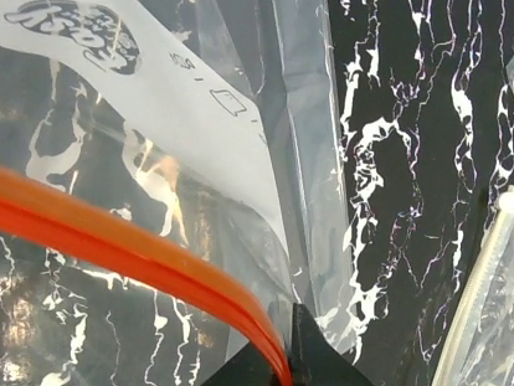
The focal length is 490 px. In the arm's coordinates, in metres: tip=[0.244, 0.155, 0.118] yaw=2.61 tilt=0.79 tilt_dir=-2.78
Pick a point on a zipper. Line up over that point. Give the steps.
Zipper: at (510, 200)
Going straight down, the gripper lands at: (168, 238)
Gap right in the image ≈ 0.269 m
Gap up in the image ≈ -0.007 m, after correcting for the viewing angle (in raw pixels, the point is above the landing spot)
Image right, in the arm's axes = (cos(yaw), sin(yaw)) = (cos(2.61), sin(2.61)) = (-0.862, 0.507)
Image up, in the arm's axes = (-sin(yaw), cos(yaw)) = (-0.507, -0.862)
Move = gap right × image right + gap up × image up = 0.269 × (-0.862, 0.507) + (-0.007) × (-0.507, -0.862) = (-0.228, 0.142) m
Target = tip + move = (0.244, 0.155) + (-0.228, 0.142) = (0.016, 0.297) m
Length of the move = √((-0.228)² + 0.142²) = 0.269 m
Lined up before moving (within 0.02 m)? 0.269 ≥ 0.02, so no
